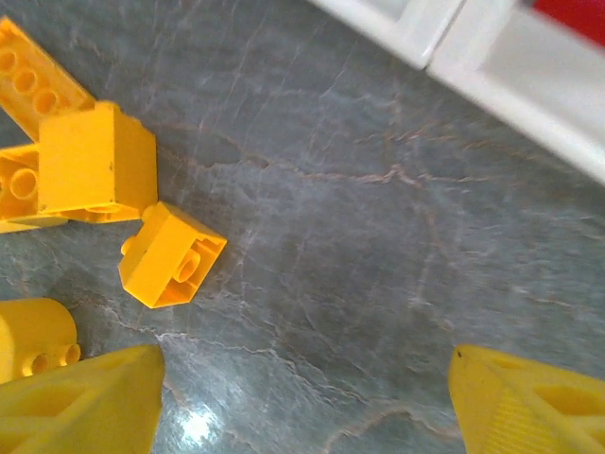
<question>If the yellow blocky plastic brick located at x=166, y=262 and the small curved yellow plastic brick located at x=20, y=215 traded places, would the small curved yellow plastic brick located at x=20, y=215 then be on the right or left of the yellow blocky plastic brick located at x=166, y=262 in the photo?</question>
<answer>Right</answer>
<question>Scanning the image like a line of English text, which would you come to first, the yellow lego located at x=39, y=90 or the yellow blocky plastic brick located at x=166, y=262?</question>
<answer>The yellow lego</answer>
